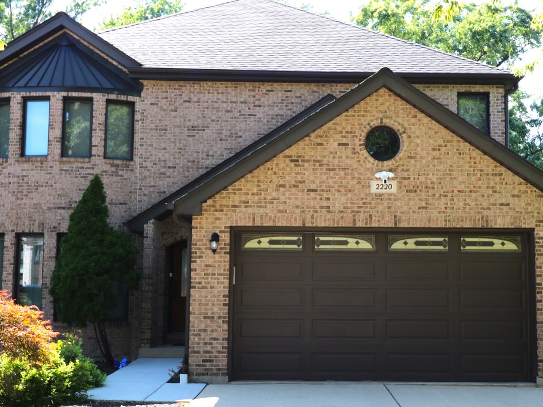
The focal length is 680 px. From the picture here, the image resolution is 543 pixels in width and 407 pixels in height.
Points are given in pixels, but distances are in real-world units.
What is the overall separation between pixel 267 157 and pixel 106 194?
218 inches

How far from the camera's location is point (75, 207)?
14.7m

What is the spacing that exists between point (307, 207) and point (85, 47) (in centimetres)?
767

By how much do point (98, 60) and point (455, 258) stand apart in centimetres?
928

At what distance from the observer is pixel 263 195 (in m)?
11.0

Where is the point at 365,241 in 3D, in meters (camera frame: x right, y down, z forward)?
(1.57, 0.63, 11.19)

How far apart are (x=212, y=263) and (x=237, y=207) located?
98 cm

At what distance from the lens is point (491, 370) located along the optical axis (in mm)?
10850

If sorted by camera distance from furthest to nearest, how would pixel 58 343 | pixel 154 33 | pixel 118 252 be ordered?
pixel 154 33 > pixel 118 252 > pixel 58 343

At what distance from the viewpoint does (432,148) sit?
36.2 ft

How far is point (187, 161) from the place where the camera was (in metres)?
15.3

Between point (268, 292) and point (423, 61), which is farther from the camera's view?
point (423, 61)

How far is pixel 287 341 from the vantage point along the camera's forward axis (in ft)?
36.2

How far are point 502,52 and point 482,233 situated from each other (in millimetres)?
19254

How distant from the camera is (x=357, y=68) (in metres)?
15.3

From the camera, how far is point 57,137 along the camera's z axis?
50.0ft

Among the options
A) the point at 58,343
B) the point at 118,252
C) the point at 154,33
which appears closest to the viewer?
the point at 58,343

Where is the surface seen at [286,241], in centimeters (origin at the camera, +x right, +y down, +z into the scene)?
(25, 63, 1127)

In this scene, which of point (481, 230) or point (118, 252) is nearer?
point (481, 230)

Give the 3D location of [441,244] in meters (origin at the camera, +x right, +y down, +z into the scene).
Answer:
(2.84, 0.68, 11.12)

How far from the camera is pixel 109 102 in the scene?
611 inches

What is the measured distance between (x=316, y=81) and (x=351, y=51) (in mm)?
1708

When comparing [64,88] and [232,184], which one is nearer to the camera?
[232,184]
